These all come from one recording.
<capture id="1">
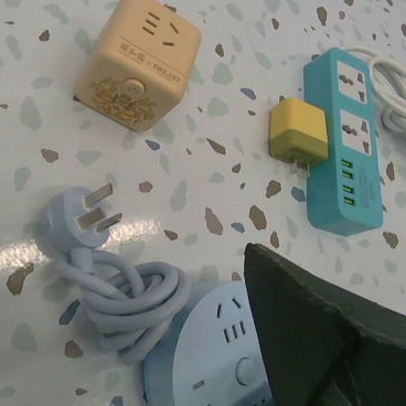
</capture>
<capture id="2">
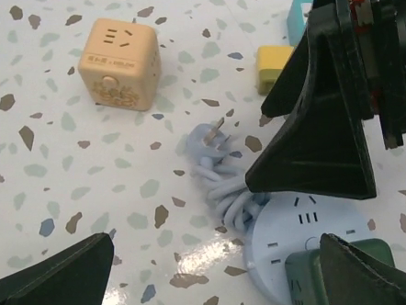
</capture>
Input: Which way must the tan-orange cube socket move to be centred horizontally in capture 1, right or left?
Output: right
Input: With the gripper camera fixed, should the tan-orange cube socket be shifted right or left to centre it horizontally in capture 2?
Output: right
